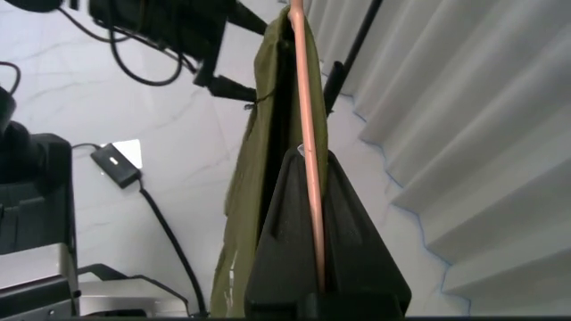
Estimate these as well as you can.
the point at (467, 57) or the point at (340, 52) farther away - The point at (340, 52).
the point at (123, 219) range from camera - 108 centimetres.
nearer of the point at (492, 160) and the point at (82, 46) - The point at (492, 160).
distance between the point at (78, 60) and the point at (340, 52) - 140 centimetres.
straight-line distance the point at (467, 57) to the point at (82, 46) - 183 centimetres.
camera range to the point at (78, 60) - 148 centimetres.
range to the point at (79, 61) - 148 centimetres.
